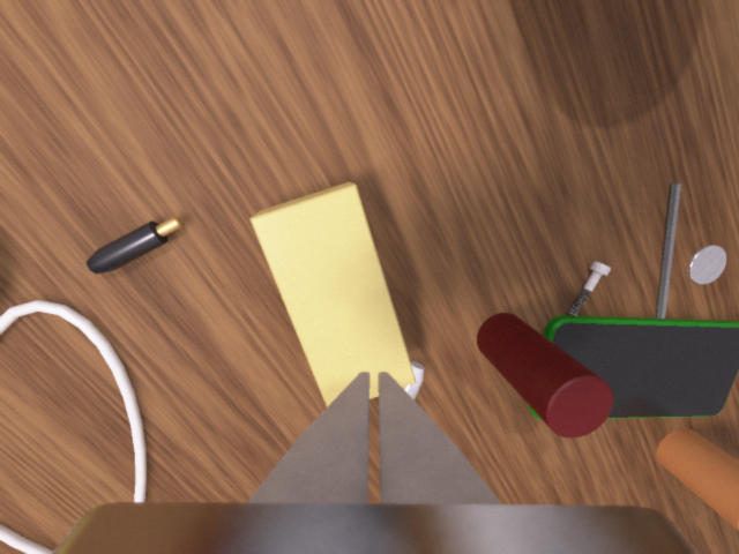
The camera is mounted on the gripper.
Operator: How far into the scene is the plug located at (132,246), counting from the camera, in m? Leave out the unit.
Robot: 0.166
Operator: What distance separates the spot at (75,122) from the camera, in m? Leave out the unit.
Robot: 0.160
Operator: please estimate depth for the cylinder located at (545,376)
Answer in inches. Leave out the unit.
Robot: 6.2
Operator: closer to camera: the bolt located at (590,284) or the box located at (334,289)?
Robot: box
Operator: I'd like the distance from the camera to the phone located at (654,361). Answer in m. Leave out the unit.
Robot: 0.231
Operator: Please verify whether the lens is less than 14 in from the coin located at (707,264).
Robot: yes
